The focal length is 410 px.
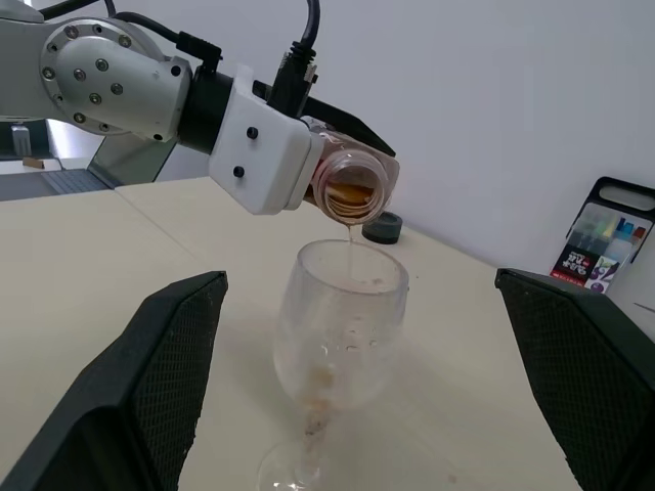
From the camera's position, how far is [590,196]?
536mm

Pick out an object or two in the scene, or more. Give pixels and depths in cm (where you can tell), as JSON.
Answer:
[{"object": "amber drink", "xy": [351, 192], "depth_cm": 20.6}, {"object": "glass bowl", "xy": [343, 317]}]

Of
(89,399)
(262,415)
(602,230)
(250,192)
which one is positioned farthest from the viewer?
(602,230)

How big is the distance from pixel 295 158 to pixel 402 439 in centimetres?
23.2

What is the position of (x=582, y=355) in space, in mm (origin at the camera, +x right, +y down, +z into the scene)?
(45, 19, 70)

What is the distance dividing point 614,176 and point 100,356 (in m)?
0.641

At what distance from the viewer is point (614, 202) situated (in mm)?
518

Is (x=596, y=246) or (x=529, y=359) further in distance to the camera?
(x=596, y=246)

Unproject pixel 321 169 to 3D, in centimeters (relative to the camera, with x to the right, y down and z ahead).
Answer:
(0.0, -3.7, 19.9)

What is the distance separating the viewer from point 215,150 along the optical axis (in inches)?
8.28

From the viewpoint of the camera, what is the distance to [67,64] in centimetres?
19.8

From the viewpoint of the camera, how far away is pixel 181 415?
7.2cm

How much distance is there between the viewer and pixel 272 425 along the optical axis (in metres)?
0.293

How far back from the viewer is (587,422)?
69 millimetres

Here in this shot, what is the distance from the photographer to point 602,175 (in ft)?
1.779

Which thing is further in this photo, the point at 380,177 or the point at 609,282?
the point at 609,282

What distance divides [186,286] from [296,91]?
0.138m
